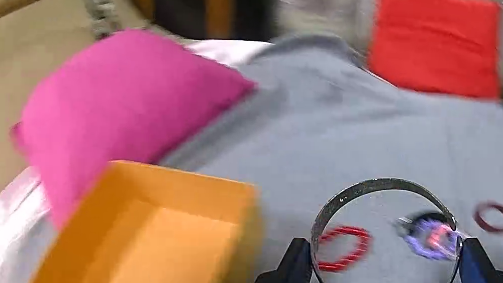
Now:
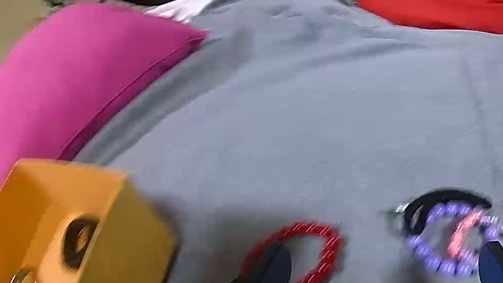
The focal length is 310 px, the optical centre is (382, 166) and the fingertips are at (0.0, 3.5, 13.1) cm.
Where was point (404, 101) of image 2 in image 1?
[403, 156]
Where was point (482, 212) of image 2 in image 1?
[450, 227]
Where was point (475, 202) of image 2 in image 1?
[445, 221]
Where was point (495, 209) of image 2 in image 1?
[458, 226]
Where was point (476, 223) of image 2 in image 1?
[447, 234]
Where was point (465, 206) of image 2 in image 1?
[439, 223]
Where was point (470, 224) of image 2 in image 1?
[443, 235]
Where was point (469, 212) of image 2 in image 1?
[442, 226]
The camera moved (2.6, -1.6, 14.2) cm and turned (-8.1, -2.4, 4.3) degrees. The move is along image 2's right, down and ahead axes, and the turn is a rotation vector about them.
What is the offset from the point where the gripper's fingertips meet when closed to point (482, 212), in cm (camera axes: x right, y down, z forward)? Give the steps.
Match in image 1: (450, 227)
Lens distortion: small
With the camera's turn undone = (450, 227) rotated by (8.1, 2.4, -4.3) degrees = (465, 177)
Shift in y = 177 − 212 = -35 px
Pixels from centre = 177 − 166 = 11 px
Depth = (focal length × move down − pixels from centre × move ahead) / shift = (310 × (-1.6) − 11 × 14.2) / (-35) = (-496 − 156.2) / (-35) = -652.2 / (-35) = 18.6 cm
Right of the camera ≈ 6.2 cm
Down from the camera ≈ 2.9 cm
From the fingertips = (right, down, depth) − fingertips = (6.2, 2.9, 18.6) − (0.0, 3.5, 13.1) = (6.2, -0.6, 5.5) cm
Between the fingers? no
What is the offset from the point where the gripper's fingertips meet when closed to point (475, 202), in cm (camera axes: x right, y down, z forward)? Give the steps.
Match in image 1: (445, 221)
Lens distortion: small
With the camera's turn undone = (445, 221) rotated by (8.1, 2.4, -4.3) degrees = (460, 172)
Shift in y = 172 − 202 = -30 px
Pixels from centre = 172 − 166 = 6 px
Depth = (focal length × move down − pixels from centre × move ahead) / shift = (310 × (-1.6) − 6 × 14.2) / (-30) = (-496 − 85.2) / (-30) = -581.2 / (-30) = 19.4 cm
Right of the camera ≈ 6.0 cm
Down from the camera ≈ 2.4 cm
From the fingertips = (right, down, depth) − fingertips = (6.0, 2.4, 19.4) − (0.0, 3.5, 13.1) = (6.0, -1.1, 6.3) cm
Between the fingers? no
